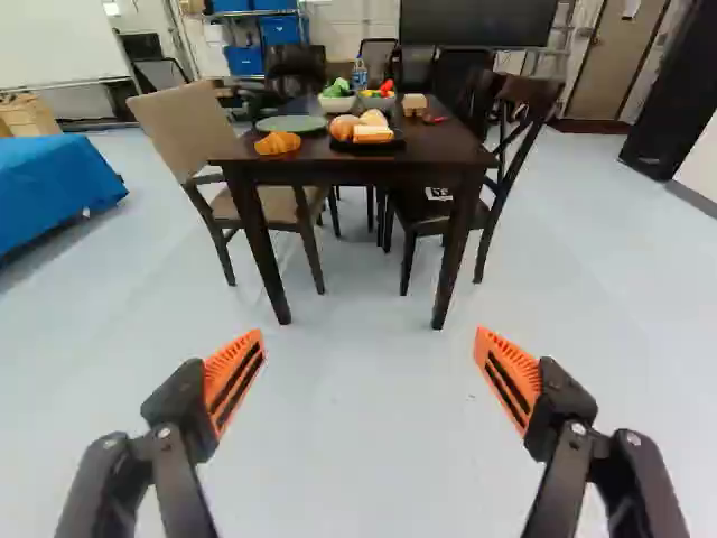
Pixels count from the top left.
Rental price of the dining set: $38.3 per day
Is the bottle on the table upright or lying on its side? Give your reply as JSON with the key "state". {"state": "upright"}
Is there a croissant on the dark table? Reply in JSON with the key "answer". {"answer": "yes"}
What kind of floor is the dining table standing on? A smooth, pale floor
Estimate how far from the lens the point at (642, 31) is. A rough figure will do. 341 cm
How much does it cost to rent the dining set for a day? $38.3
